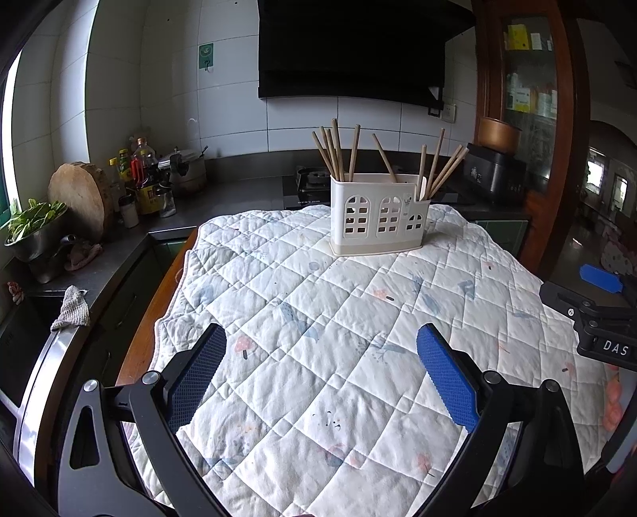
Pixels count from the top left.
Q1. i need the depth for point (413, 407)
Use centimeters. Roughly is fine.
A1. Close to 21 cm.

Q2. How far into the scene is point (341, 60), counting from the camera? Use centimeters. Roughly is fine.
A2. About 80 cm.

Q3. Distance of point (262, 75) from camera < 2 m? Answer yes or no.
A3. Yes.

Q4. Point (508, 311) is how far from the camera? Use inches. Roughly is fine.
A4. 13 in.

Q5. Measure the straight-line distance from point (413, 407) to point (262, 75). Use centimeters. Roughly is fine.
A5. approx 118 cm

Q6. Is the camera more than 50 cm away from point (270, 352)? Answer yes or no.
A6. No.

